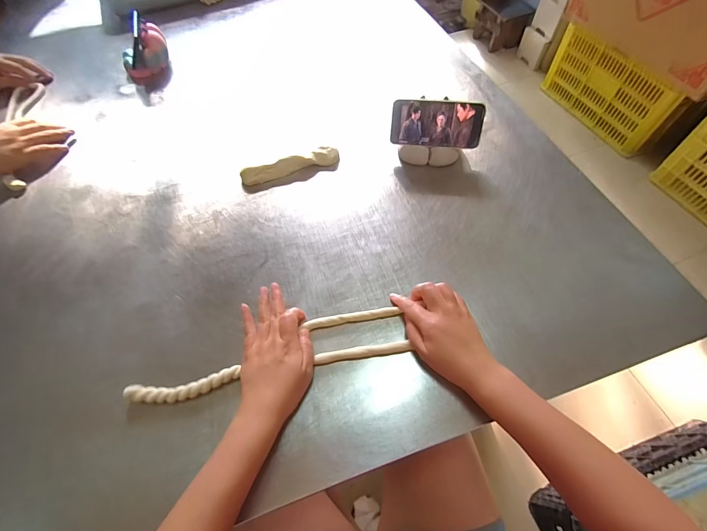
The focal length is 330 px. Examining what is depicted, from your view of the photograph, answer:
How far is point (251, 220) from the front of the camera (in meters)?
0.541

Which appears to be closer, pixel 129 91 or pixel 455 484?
pixel 455 484

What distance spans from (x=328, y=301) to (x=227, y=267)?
16.2cm

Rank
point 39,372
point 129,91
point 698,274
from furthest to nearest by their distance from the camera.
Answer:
point 698,274 → point 129,91 → point 39,372

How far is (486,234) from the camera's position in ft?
1.678

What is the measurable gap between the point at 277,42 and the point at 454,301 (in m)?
0.858

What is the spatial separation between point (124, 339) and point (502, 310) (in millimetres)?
507

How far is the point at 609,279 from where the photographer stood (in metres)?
0.477

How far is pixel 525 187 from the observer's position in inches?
22.17

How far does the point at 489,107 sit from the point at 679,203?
1.265m

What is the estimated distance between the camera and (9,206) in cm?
54.9

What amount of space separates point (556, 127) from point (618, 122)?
0.330 m

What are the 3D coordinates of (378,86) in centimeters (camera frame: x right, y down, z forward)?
(5.8, -41.5, 77.1)

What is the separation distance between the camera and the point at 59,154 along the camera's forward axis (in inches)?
24.25

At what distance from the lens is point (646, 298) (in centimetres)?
46.4

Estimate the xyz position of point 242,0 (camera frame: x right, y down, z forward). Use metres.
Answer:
(-0.329, -0.787, 0.988)

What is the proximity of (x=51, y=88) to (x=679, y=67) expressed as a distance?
6.216 feet

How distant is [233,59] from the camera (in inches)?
33.10

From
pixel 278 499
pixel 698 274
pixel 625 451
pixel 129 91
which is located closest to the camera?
pixel 278 499

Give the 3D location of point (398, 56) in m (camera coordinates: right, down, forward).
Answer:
(0.114, -0.525, 0.836)

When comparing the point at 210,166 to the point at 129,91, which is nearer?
the point at 210,166

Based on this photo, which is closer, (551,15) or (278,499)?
(278,499)

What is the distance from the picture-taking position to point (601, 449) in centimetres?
32.5
